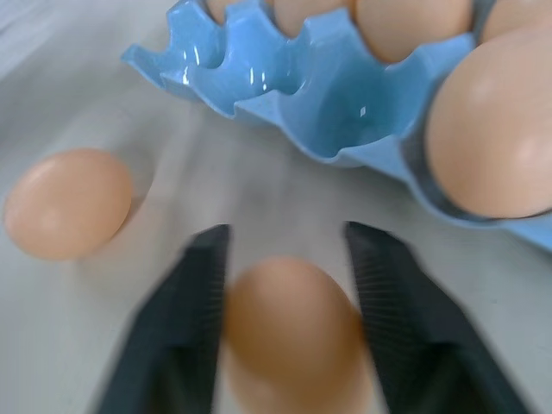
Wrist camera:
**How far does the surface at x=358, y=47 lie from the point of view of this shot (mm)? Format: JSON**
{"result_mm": 130}

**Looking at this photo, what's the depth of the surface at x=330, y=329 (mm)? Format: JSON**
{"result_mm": 77}

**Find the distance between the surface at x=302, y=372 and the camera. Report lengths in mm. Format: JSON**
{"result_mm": 73}

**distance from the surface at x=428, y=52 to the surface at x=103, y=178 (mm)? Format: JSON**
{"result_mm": 128}

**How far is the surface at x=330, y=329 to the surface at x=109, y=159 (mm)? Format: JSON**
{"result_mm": 113}

